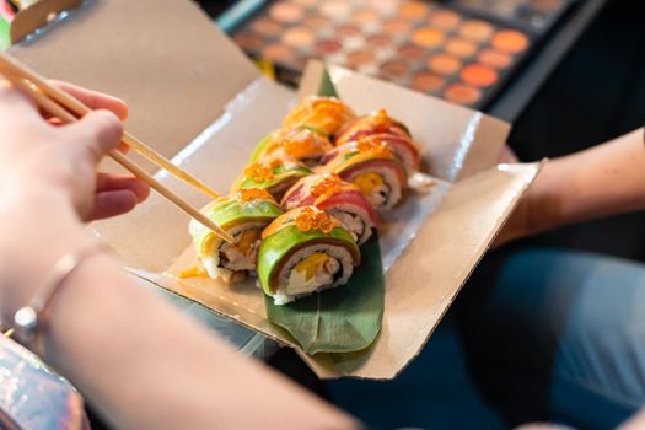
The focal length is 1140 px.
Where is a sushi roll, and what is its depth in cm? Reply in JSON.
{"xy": [305, 254], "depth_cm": 62.4}
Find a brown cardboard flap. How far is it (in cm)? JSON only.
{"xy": [435, 269], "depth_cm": 64.8}
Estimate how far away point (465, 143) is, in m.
0.732
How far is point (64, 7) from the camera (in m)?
0.717
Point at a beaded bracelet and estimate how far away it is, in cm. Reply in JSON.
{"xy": [46, 295], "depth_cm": 46.3}
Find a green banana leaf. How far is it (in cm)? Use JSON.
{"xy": [339, 306], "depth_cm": 63.0}
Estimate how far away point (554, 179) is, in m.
0.729
